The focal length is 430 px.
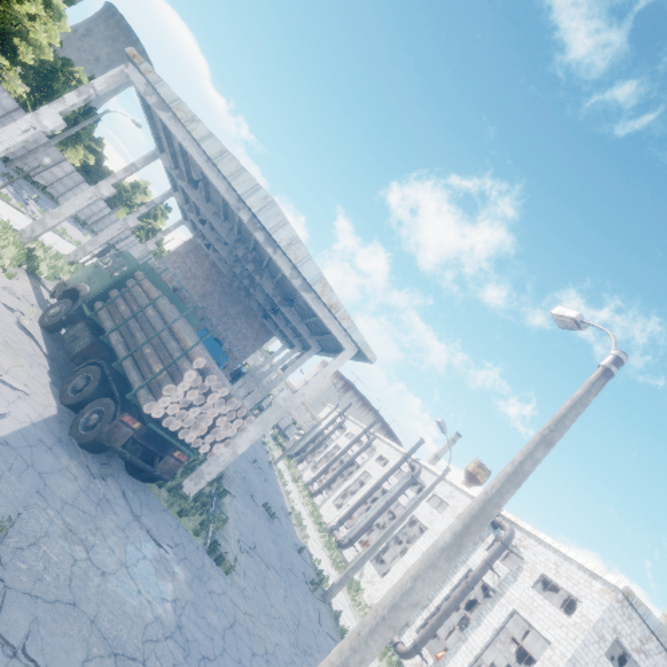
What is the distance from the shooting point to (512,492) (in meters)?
6.13

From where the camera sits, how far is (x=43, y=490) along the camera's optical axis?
862 cm

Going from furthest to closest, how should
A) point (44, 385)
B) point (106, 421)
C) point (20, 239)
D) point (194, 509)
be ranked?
point (20, 239), point (194, 509), point (44, 385), point (106, 421)

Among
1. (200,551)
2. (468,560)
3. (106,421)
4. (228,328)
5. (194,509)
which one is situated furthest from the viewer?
(228,328)

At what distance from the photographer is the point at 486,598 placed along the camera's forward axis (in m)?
47.0

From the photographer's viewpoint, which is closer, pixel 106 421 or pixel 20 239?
pixel 106 421

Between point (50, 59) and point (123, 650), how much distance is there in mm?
39606

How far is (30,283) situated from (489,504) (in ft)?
61.4

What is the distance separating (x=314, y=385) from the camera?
16.6m

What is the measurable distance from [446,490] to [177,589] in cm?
3057

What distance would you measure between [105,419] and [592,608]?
24.0m

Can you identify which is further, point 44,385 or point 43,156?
point 43,156

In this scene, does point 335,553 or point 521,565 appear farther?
point 335,553

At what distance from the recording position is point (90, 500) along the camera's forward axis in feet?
32.2

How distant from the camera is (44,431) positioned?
403 inches

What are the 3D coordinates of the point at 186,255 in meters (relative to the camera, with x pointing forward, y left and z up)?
(35.45, 11.93, 6.52)

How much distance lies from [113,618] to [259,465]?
28594 mm

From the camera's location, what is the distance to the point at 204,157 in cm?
1582

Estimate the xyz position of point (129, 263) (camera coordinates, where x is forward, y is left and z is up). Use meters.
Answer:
(15.47, 7.20, 2.54)

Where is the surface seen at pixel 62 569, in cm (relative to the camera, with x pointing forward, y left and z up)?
(754, 444, -386)

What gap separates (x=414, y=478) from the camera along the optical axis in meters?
39.7

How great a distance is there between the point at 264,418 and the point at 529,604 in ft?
63.0

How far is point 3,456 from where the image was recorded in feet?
27.3
